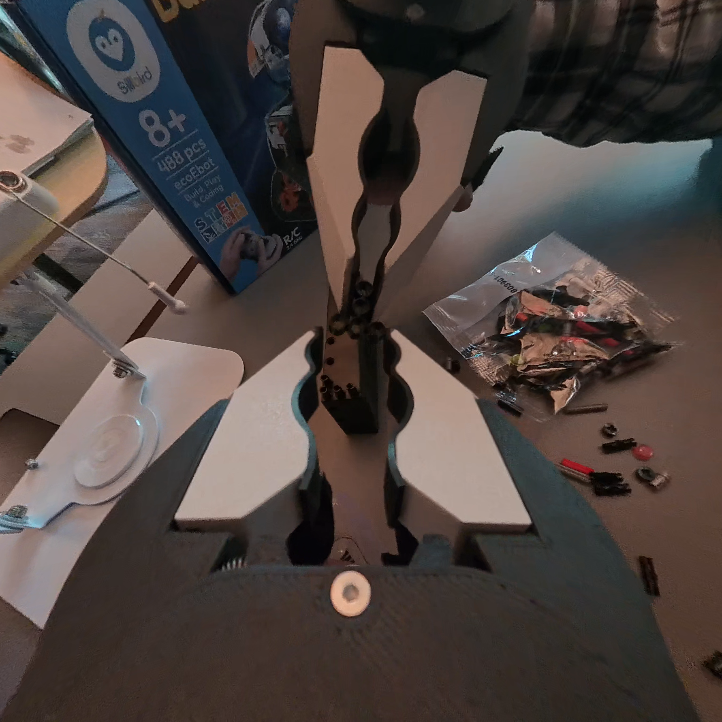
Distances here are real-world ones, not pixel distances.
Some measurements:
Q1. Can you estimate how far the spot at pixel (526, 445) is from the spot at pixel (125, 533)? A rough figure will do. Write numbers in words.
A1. nine centimetres

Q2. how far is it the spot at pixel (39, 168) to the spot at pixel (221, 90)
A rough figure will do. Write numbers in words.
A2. thirteen centimetres

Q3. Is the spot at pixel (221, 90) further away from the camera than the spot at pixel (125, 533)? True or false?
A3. true

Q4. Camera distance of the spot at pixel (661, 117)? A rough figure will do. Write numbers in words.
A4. twenty-three centimetres

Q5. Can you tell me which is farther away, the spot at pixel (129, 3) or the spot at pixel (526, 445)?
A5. the spot at pixel (129, 3)

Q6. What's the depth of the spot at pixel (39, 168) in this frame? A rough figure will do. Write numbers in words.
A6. eighteen centimetres

